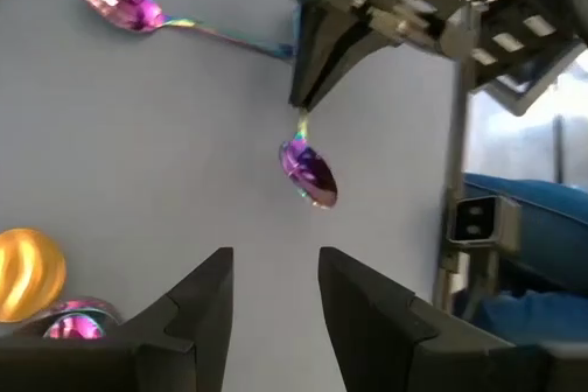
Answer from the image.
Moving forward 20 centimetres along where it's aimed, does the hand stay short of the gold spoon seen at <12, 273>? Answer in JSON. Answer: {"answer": false}
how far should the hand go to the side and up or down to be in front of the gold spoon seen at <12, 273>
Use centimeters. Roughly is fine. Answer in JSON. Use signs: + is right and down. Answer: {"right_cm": -13, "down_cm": 5}
